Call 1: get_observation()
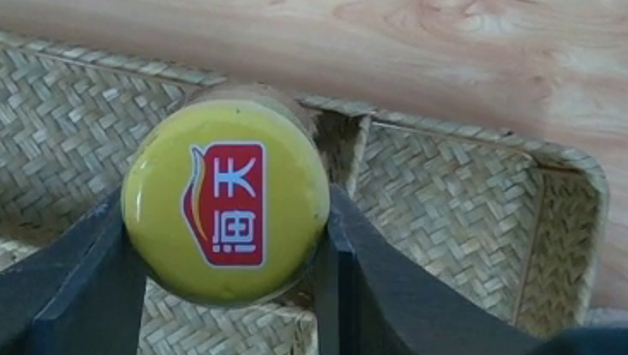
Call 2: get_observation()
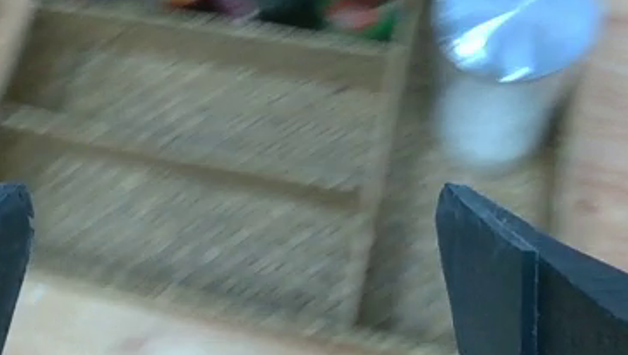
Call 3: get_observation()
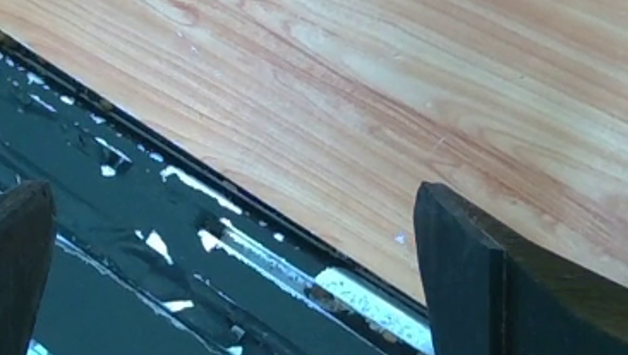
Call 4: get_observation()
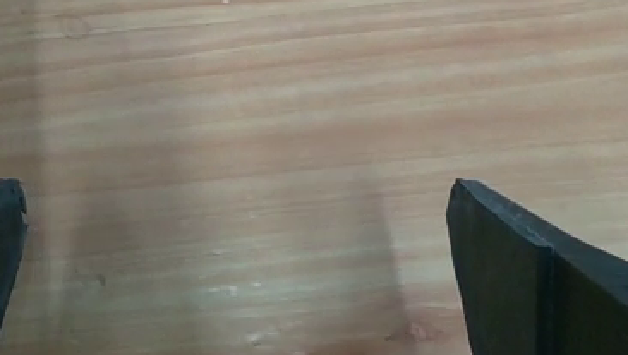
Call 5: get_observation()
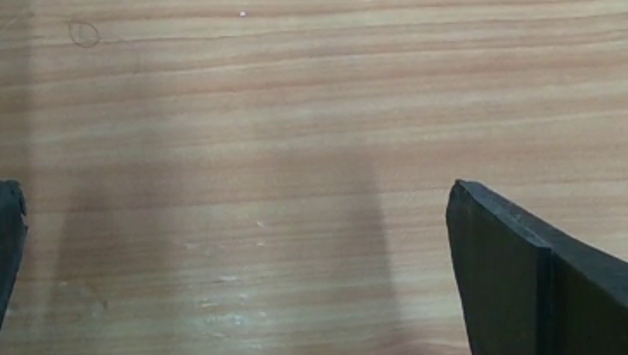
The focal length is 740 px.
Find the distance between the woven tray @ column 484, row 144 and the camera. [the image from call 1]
12.8in
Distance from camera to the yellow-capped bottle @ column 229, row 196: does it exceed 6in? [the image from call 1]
no
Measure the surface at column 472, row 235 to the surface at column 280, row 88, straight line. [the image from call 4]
3.4in
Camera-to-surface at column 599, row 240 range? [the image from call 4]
8.3in
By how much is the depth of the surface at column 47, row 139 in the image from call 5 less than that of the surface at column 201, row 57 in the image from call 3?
6.2in
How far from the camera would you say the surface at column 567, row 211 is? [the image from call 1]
13.0in
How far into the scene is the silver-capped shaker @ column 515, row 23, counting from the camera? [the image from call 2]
13.0in
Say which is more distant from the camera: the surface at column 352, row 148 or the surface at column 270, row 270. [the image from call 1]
the surface at column 352, row 148
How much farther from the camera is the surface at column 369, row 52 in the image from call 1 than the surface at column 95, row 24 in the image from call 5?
6.3in
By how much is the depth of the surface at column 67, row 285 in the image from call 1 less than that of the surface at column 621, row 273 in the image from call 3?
8.0in
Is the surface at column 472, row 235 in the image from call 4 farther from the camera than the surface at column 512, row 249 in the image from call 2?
yes
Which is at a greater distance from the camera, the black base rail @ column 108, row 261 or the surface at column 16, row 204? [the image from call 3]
the black base rail @ column 108, row 261
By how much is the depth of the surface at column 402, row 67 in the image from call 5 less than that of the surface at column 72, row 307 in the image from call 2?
10.1in
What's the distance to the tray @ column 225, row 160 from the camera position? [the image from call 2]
19.0in
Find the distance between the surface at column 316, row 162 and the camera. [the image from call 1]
4.8in
